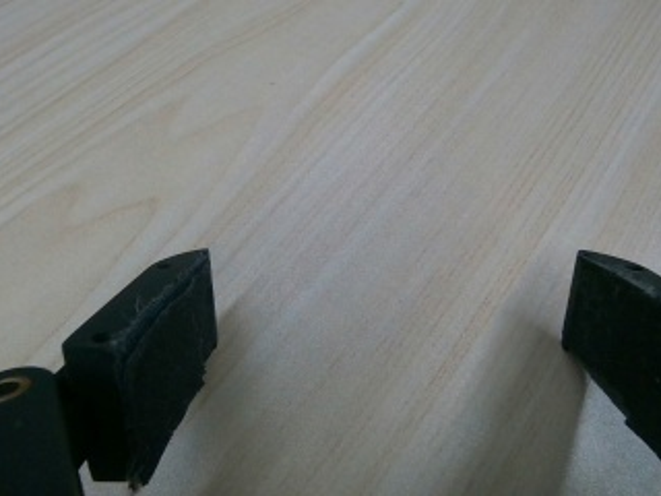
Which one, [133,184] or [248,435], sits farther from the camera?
[133,184]

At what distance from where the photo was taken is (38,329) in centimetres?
10.8

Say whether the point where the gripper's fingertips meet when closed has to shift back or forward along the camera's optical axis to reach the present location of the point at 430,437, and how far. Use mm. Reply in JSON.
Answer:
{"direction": "back", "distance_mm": 20}

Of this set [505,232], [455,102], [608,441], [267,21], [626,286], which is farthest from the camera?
[267,21]

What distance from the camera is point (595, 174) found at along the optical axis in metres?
0.12

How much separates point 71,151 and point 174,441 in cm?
8.9

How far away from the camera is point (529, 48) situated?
0.15 metres

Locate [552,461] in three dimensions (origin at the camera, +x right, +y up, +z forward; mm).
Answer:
(46, -44, 89)

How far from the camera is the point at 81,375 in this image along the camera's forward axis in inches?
2.43

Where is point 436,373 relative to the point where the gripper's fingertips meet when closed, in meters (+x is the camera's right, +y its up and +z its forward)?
(0.009, -0.020, -0.014)

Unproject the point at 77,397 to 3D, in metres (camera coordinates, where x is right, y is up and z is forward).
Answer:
(-0.035, -0.021, 0.063)

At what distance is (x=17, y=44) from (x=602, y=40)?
0.655 ft

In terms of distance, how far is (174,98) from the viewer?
142 millimetres

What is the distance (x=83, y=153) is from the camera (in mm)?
132

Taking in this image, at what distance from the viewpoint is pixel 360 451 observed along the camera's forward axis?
0.302 feet

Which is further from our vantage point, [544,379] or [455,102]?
[455,102]

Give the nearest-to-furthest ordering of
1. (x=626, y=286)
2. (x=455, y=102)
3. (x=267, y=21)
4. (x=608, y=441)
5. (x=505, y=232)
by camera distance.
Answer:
(x=626, y=286)
(x=608, y=441)
(x=505, y=232)
(x=455, y=102)
(x=267, y=21)

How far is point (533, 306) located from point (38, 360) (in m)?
0.12

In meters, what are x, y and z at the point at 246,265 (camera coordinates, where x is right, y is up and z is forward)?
(-0.021, -0.004, 0.113)

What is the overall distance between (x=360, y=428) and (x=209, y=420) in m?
0.03

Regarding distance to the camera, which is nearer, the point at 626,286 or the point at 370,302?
the point at 626,286

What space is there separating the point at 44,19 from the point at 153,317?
150 millimetres

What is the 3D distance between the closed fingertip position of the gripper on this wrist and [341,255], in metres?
0.01

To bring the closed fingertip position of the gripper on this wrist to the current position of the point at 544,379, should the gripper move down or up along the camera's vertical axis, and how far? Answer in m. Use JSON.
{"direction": "down", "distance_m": 0.022}

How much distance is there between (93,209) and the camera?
123 mm

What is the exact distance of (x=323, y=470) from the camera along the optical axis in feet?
0.30

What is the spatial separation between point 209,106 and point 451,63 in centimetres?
7.9
